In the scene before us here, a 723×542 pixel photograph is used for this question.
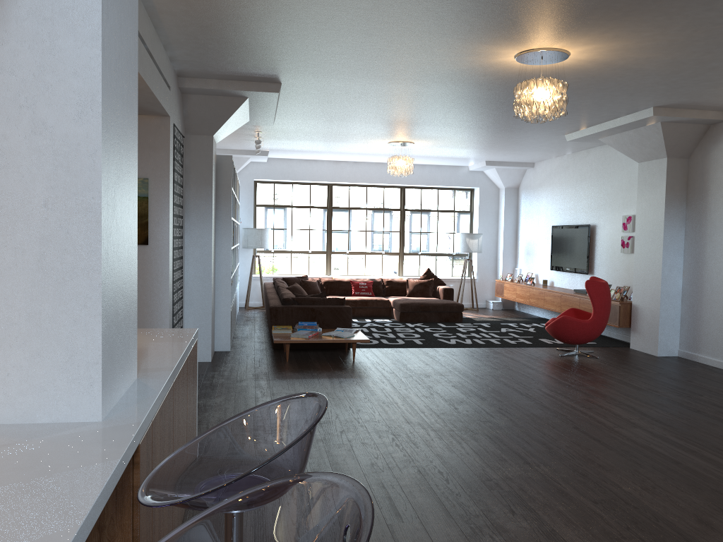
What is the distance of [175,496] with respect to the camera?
156 cm

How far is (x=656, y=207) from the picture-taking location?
8.11 meters

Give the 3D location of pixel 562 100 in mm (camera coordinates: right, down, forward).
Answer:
(1626, -1381, 5069)

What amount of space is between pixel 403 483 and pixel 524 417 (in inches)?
71.0

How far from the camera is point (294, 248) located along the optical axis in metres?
13.0

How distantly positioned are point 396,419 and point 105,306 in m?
3.40

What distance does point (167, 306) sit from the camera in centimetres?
575

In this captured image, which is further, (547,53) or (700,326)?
(700,326)

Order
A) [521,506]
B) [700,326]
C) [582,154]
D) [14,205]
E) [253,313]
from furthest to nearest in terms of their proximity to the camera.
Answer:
1. [253,313]
2. [582,154]
3. [700,326]
4. [521,506]
5. [14,205]

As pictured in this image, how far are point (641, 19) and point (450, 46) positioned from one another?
55.4 inches

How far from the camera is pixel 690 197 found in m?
7.93

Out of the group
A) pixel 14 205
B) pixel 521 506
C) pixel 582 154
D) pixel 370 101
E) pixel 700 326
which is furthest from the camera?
pixel 582 154

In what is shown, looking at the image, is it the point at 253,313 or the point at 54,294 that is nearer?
the point at 54,294

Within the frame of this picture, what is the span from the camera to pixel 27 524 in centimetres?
126

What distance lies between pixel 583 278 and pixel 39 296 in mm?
9773

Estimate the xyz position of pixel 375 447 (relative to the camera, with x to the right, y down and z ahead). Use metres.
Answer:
(0.10, 1.22, 4.32)

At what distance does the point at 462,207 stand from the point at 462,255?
106 centimetres

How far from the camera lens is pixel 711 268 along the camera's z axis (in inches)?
297

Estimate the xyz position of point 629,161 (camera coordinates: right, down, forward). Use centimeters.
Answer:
(395, -161, 923)

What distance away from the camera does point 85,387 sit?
193 centimetres

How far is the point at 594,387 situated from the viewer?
6.25m

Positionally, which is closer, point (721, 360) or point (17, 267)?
point (17, 267)

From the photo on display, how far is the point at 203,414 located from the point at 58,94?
141 inches
